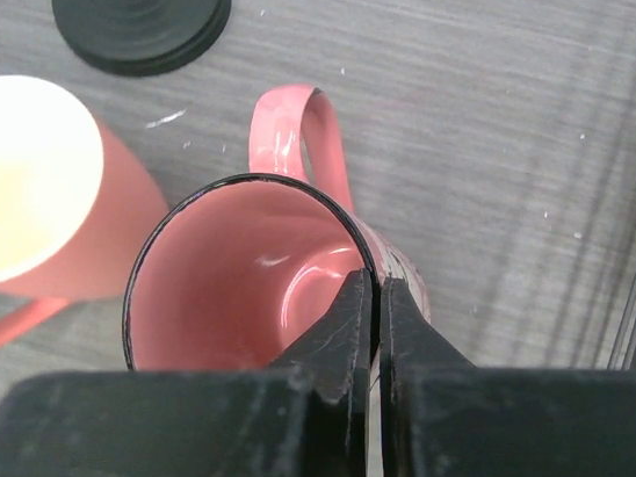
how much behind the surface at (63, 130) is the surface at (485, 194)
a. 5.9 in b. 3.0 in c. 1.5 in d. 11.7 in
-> b. 3.0 in
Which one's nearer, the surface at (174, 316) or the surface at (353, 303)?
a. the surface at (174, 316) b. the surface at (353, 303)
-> b. the surface at (353, 303)
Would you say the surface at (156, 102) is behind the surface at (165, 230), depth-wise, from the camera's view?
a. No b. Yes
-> b. Yes
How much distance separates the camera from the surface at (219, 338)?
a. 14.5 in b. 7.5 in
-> b. 7.5 in
